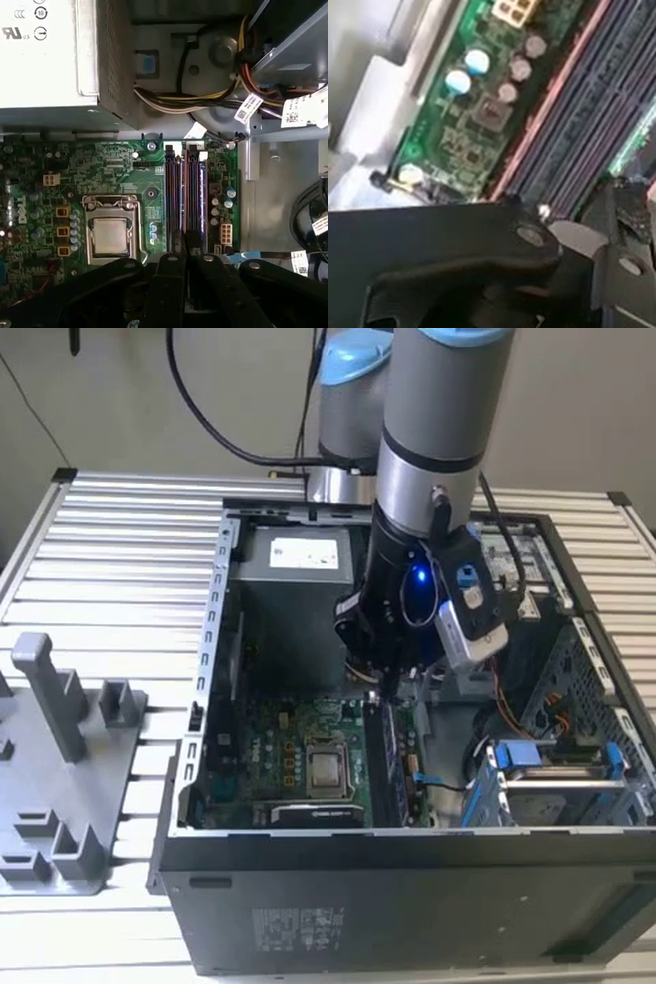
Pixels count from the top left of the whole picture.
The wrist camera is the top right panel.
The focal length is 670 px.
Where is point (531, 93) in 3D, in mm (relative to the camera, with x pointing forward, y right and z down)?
(233, 14, -23)

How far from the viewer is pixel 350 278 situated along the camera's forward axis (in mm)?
85

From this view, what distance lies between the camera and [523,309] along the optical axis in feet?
0.356

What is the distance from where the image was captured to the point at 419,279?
0.093m

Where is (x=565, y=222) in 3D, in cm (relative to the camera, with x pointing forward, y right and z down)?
(13.6, 1.5, 1.2)

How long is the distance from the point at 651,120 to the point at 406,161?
0.297 ft

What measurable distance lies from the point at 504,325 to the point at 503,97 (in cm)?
12.7

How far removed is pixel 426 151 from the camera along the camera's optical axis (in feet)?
0.829

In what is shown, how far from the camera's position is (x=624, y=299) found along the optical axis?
108mm

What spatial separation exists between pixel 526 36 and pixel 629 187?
82 mm

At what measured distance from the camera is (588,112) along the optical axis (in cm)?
23.1

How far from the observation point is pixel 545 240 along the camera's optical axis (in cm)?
11.8

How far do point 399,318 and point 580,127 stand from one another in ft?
0.492

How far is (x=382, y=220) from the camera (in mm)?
100

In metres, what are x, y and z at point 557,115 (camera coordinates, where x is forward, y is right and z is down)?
(0.232, 0.023, -0.016)

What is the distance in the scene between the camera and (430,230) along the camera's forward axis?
10.2cm
